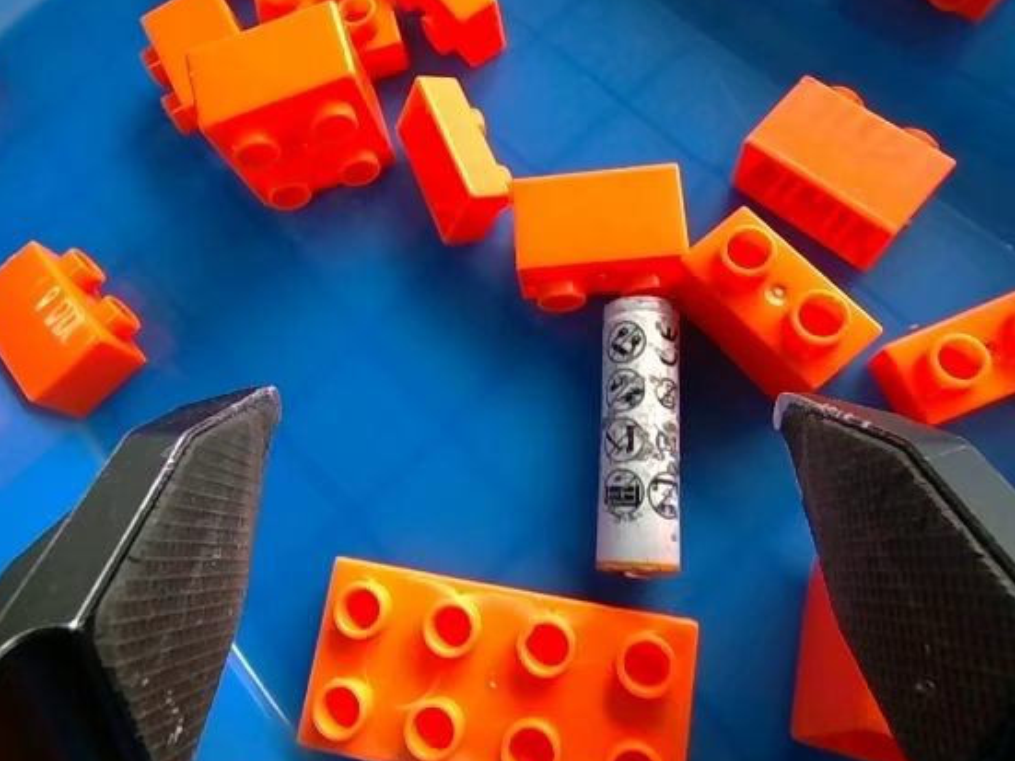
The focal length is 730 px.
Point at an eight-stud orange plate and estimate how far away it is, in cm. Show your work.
Position in the image: (500, 673)
Edge pixels: (313, 657), (689, 725)
Size in the image = sqrt((689 - 313)**2 + (725 - 657)**2) = 382 px
True size ~ 6.0 cm
Depth = focal length * true size / size in the image = 730 * 6.0 / 382 = 11.5 cm
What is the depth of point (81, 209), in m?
0.170
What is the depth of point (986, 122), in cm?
13.9
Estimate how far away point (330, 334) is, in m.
0.149
